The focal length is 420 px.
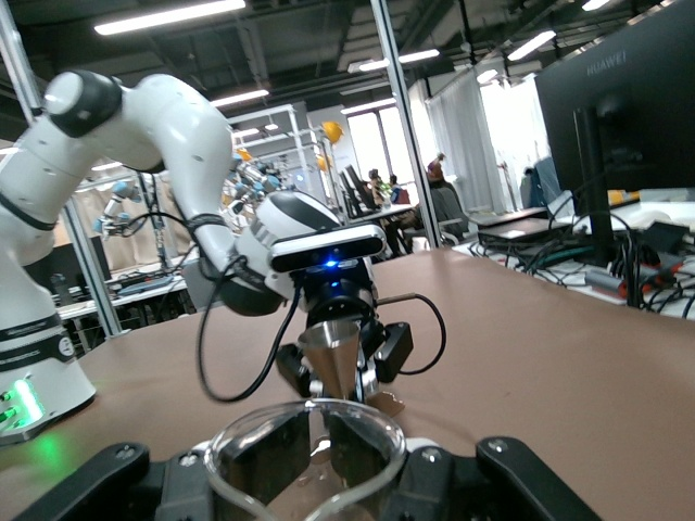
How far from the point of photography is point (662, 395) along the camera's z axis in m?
0.419

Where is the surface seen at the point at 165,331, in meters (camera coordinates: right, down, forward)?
(-0.574, 0.216, 1.302)

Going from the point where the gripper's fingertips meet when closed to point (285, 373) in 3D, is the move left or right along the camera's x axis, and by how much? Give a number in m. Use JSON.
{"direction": "left", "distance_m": 0.060}

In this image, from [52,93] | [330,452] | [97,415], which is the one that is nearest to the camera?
[330,452]

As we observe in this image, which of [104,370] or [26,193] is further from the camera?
[104,370]

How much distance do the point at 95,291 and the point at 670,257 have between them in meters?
1.562

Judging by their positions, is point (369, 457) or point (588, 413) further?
point (588, 413)

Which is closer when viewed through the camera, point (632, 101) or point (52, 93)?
point (52, 93)

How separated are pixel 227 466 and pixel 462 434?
38.6 cm

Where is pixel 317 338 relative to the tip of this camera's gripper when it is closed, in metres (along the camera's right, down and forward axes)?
(-0.017, 0.004, 0.191)

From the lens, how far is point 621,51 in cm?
80.1

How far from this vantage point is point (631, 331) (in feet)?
1.846

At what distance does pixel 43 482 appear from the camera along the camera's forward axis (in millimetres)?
564

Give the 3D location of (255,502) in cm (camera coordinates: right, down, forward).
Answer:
(-2.0, 5.1, 8.9)

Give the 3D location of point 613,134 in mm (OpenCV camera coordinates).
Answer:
(553, -270, 877)

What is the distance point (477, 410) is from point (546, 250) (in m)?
0.624

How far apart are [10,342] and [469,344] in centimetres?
78.1

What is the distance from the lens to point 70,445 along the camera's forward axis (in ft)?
2.166

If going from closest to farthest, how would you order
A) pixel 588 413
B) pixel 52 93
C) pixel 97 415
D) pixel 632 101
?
pixel 588 413, pixel 52 93, pixel 97 415, pixel 632 101

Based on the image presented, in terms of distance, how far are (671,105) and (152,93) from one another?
0.872 m

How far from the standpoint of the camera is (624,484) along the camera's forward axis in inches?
12.93

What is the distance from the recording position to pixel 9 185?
0.694 metres

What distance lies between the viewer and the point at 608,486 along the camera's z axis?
33.1 centimetres

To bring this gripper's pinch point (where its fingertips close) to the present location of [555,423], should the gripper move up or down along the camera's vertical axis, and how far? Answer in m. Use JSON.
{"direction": "down", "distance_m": 0.103}

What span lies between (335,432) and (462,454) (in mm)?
323

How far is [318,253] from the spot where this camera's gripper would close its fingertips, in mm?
242

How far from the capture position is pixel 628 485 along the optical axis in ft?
1.074
